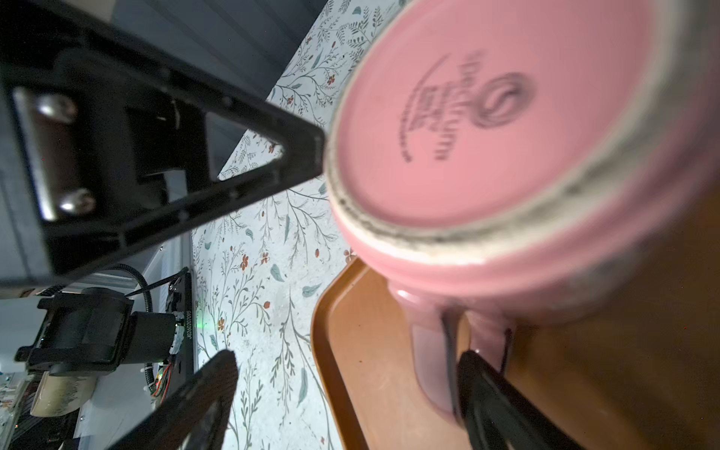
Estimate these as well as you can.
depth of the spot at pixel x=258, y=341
approx. 26.5 centimeters
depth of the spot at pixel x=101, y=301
approx. 30.2 centimeters
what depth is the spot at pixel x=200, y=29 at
approx. 42.6 centimeters
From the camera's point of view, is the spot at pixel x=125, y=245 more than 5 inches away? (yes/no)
no
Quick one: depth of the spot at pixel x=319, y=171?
approx. 8.7 centimeters
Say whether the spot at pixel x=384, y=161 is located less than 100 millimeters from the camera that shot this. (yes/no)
yes
